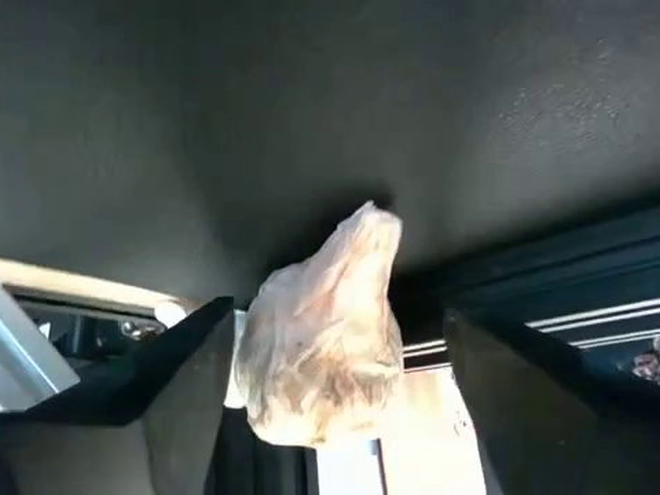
1. Depth check: which is nearer the camera, the garlic bulb located at <325, 337> or the surface at <510, 80>?
surface at <510, 80>
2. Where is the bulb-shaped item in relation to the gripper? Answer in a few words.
Between the gripper's two fingers
3. Determine the distance from the surface at <308, 215> to the garlic bulb located at <325, 337>. I need it in centimetres. No need to be exact.
3
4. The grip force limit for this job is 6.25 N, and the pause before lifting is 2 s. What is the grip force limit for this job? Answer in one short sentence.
The grip force limit is 6.25 N.
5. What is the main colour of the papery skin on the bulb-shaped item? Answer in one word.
White
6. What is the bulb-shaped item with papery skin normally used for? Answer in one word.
Cooking
